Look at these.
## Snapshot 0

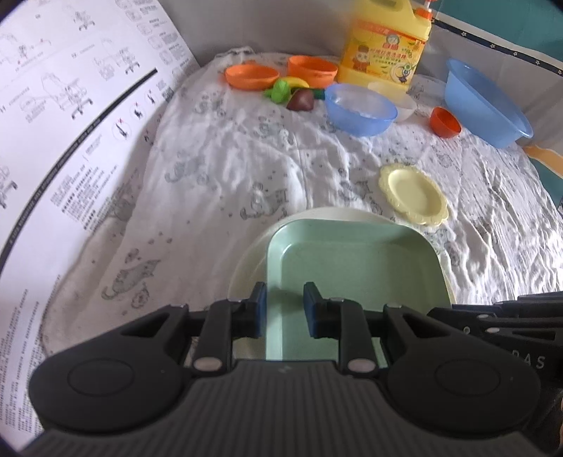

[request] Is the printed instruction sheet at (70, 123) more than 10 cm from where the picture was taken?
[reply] Yes
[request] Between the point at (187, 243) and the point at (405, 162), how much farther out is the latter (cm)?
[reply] About 10.3 cm
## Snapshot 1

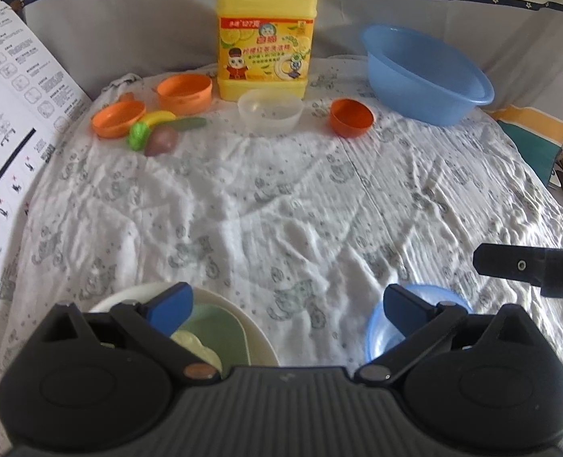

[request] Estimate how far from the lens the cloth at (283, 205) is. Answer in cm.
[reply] About 32.6 cm
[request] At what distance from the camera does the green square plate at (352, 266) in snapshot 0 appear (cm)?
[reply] About 18.5 cm
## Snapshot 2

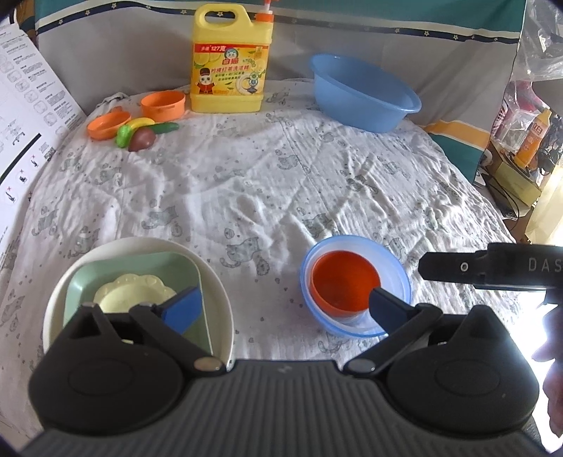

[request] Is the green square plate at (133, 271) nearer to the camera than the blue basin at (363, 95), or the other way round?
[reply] The green square plate
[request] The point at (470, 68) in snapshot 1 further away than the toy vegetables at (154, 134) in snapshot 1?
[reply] Yes
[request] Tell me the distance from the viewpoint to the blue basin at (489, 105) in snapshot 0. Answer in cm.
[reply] About 36.0 cm
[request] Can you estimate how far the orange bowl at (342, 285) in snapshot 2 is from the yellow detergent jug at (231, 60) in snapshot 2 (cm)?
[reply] About 42.9 cm
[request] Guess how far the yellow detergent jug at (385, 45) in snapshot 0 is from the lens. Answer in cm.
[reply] About 36.9 cm
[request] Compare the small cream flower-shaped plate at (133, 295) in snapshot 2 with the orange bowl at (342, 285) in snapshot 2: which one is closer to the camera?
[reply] The small cream flower-shaped plate
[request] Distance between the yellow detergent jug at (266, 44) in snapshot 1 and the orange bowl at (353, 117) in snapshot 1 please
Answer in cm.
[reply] About 17.5 cm
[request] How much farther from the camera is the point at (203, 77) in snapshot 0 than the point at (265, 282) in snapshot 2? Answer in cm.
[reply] 16.1 cm
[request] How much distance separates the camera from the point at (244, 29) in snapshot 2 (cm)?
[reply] About 37.1 cm
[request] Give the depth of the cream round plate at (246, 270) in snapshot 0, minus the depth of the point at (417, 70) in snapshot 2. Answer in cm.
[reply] -39.9 cm
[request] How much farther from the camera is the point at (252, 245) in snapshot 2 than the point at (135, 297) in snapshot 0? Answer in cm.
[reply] 9.5 cm
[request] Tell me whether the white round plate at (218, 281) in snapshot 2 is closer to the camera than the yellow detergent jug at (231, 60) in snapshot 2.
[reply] Yes
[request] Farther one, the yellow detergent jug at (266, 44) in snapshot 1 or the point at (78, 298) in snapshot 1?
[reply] The yellow detergent jug at (266, 44) in snapshot 1
